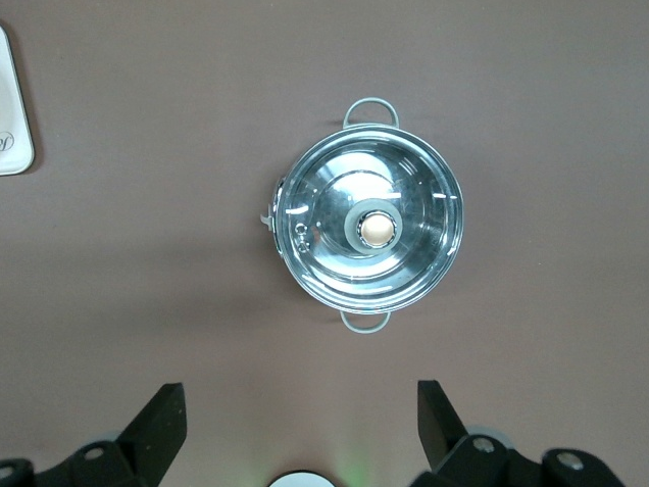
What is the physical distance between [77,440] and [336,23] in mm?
803

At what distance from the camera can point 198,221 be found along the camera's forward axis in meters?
0.62

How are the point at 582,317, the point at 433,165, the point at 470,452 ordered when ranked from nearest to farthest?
the point at 470,452 < the point at 433,165 < the point at 582,317

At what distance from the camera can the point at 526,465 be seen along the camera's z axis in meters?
0.10

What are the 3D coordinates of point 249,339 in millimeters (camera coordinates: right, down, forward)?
(-125, 159, 657)

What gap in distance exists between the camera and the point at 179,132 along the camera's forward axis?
595mm

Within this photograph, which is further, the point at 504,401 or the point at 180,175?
the point at 504,401

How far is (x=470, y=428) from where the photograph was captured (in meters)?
0.70

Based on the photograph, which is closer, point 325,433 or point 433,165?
point 433,165

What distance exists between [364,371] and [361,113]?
423mm

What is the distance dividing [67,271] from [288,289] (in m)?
0.35

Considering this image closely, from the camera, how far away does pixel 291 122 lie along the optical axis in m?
0.60

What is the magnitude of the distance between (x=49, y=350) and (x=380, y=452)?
590 mm

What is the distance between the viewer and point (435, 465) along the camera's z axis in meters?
0.12

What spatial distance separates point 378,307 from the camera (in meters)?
0.53

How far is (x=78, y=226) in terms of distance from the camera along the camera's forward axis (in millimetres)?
613

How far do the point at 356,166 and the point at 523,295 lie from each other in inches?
14.32

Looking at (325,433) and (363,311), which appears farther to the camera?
(325,433)

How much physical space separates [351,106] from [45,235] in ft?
1.69

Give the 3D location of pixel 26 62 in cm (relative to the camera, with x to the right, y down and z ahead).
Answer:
(-43.0, -26.1, 56.9)

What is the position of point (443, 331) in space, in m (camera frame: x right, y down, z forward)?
(0.202, 0.149, 0.669)

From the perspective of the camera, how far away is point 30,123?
1.911 feet

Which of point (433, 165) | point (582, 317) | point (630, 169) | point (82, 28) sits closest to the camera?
point (433, 165)
